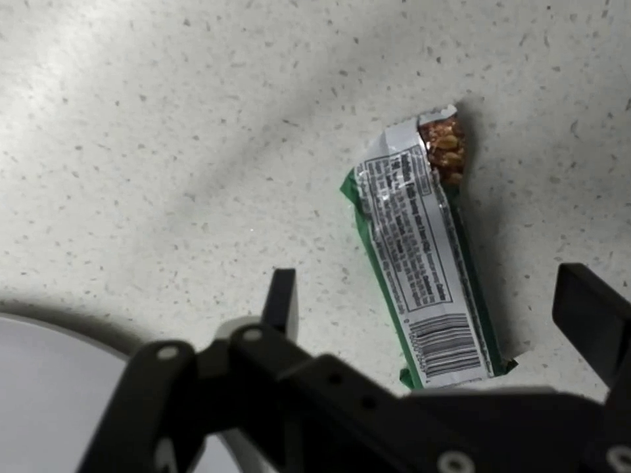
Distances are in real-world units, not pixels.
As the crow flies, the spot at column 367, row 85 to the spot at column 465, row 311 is 0.101m.
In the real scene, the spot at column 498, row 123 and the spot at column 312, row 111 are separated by 0.074m, point to point.
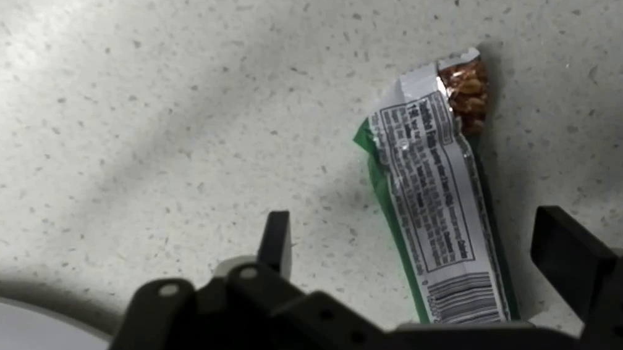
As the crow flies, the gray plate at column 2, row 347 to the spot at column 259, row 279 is 0.184m.
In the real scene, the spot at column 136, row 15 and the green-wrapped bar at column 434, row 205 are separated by 0.130m, point to point.
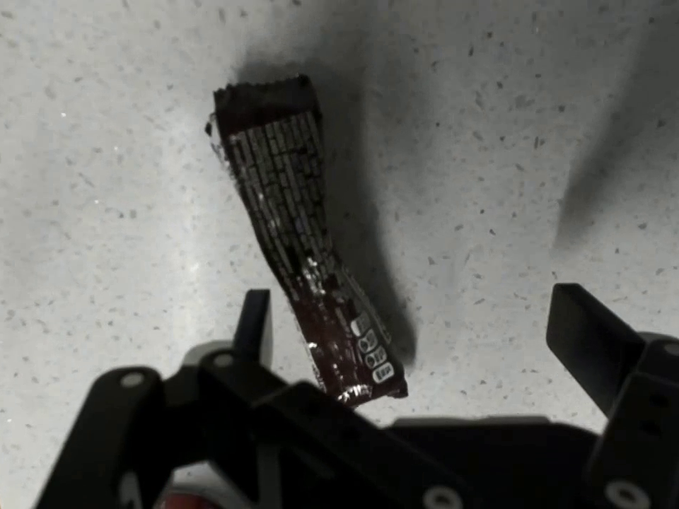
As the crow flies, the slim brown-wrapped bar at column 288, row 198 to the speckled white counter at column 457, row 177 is 0.063m.
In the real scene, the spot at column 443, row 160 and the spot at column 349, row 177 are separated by 0.032m, point to point.
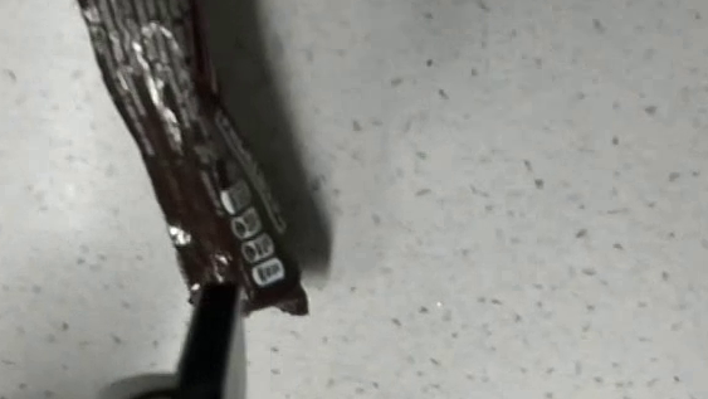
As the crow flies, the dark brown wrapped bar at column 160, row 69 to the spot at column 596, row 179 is 0.117m.
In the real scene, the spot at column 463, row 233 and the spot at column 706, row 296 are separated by 0.071m, point to point.
